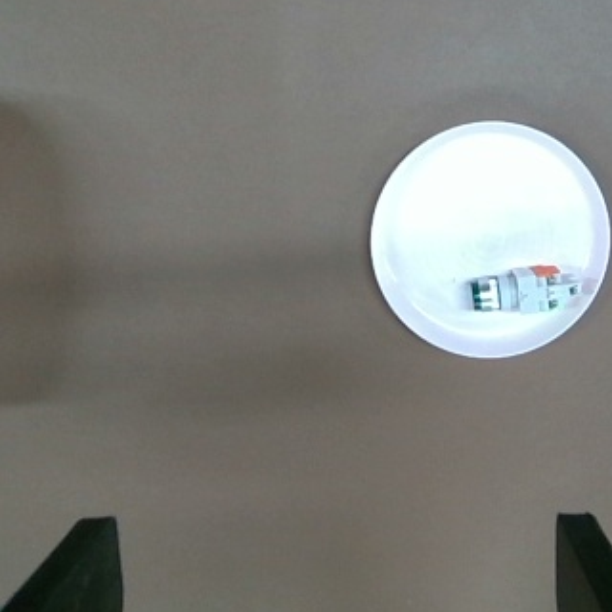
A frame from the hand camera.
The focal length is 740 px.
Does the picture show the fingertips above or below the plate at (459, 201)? below
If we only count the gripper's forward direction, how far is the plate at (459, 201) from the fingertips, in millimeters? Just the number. 429
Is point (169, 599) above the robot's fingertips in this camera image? no
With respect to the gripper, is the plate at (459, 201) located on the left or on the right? right
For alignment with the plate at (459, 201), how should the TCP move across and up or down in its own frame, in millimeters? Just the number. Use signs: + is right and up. 72, 54
